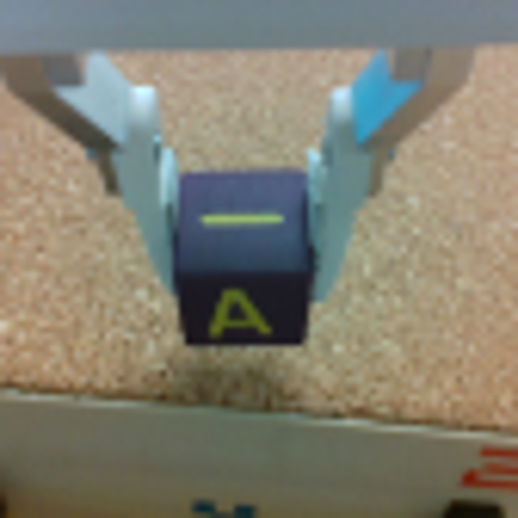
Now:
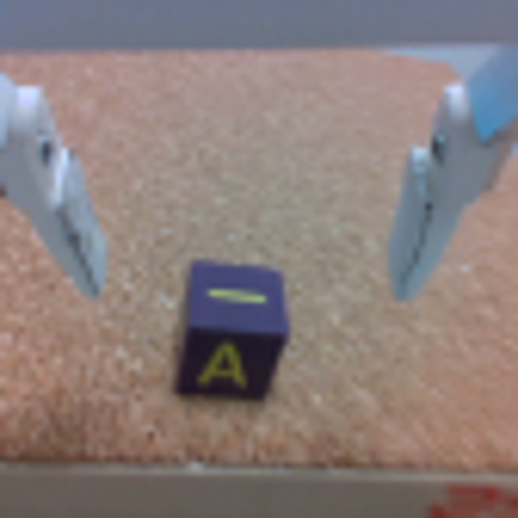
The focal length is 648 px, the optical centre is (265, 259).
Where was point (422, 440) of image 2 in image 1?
[451, 395]
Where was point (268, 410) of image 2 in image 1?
[286, 357]
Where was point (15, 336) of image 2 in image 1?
[42, 275]
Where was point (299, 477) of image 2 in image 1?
[313, 424]
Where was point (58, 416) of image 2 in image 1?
[73, 349]
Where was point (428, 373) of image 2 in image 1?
[466, 328]
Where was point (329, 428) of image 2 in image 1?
[350, 377]
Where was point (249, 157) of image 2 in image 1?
[295, 113]
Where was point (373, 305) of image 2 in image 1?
[411, 259]
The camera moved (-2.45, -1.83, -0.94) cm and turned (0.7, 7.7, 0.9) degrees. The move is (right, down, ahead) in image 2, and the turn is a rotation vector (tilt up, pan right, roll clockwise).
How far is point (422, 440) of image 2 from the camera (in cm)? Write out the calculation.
Same point in image 1: (451, 395)
Lens distortion: small
With the camera's turn undone = (451, 395) rotated by (-0.7, -7.7, -0.9) degrees = (362, 397)
Disparity in x = 362 - 422 = -60 px
Pixels from centre = 362 - 265 = 97 px
Depth = (focal length · move right - pixels from centre · move ahead) / disparity = (648 · (-2.45) - 97 · (-0.94)) / (-60) = (-1587.6 - (-91.18)) / (-60) = -1496.42 / (-60) = 24.9 cm
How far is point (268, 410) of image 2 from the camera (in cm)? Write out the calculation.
Same point in image 1: (286, 357)
Lens distortion: small
With the camera's turn undone = (286, 357) rotated by (-0.7, -7.7, -0.9) degrees = (200, 366)
Disparity in x = 200 - 268 = -68 px
Pixels from centre = 200 - 265 = -65 px
Depth = (focal length · move right - pixels from centre · move ahead) / disparity = (648 · (-2.45) - (-65) · (-0.94)) / (-68) = (-1587.6 - 61.1) / (-68) = -1648.7 / (-68) = 24.2 cm
